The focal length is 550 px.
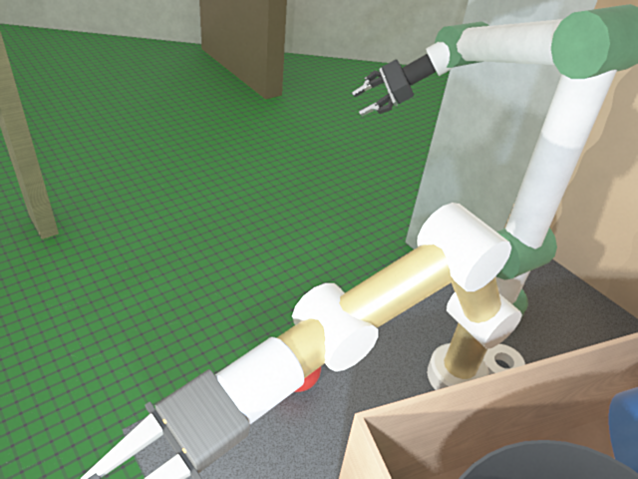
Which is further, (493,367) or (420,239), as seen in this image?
(493,367)

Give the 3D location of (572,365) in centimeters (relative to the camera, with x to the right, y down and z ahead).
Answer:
(30.5, 15.2, 65.7)

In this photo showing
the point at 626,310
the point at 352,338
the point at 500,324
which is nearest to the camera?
the point at 352,338

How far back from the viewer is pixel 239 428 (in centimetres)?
52.5

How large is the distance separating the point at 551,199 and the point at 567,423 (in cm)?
32.6

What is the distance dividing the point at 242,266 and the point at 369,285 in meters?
1.526

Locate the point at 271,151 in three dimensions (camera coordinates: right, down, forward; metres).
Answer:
(-0.236, -0.439, 2.723)

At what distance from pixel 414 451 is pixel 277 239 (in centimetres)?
161.2

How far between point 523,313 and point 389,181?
1713 mm

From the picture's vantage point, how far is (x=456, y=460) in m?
0.730

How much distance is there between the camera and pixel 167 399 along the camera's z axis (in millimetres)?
528

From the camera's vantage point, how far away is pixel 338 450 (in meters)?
0.758

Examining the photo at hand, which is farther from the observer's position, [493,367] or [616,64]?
[493,367]

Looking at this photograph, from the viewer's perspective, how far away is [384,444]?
2.017 ft

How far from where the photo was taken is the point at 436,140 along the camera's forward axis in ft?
6.392

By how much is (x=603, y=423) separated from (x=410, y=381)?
11.59 inches

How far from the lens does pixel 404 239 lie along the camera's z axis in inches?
90.54

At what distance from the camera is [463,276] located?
1.871ft

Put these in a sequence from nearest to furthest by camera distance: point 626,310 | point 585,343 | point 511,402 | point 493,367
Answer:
point 511,402
point 493,367
point 585,343
point 626,310

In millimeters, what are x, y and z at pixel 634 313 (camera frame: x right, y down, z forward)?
(581, 137, 1007)

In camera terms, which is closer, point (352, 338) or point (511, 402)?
point (352, 338)

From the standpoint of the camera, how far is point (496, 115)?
1705 mm

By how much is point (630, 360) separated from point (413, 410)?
0.334m
